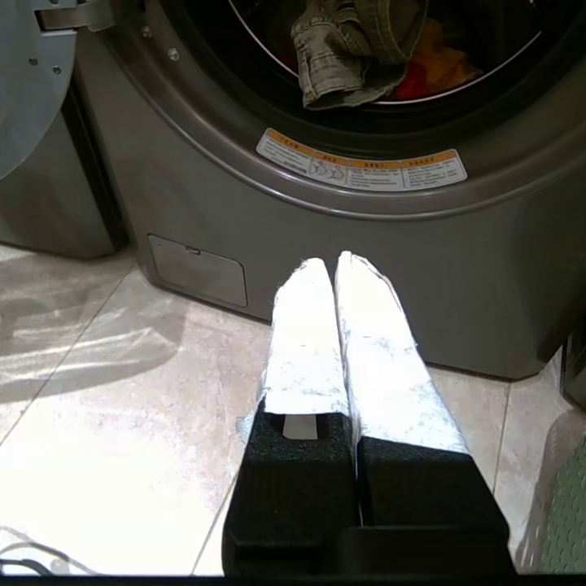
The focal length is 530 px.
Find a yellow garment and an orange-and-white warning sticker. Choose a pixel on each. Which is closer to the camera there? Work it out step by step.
Yellow garment: pixel (447, 66), depth ≈ 69.8 cm
Orange-and-white warning sticker: pixel (429, 172), depth ≈ 57.7 cm
Comparison: 57.7 < 69.8
Closer: orange-and-white warning sticker
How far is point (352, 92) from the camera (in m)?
0.624
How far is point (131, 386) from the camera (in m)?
0.799
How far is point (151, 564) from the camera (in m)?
0.649
